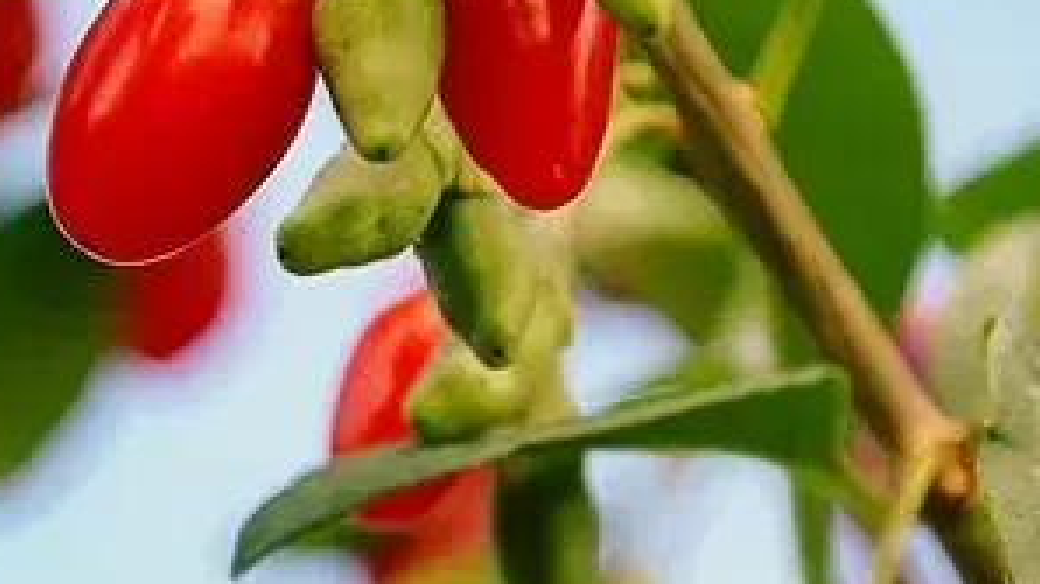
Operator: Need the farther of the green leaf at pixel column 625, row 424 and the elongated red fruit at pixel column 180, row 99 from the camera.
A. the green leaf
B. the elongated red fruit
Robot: A
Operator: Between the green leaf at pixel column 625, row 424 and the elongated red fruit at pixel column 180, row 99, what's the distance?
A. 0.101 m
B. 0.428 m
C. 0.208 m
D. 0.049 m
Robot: D
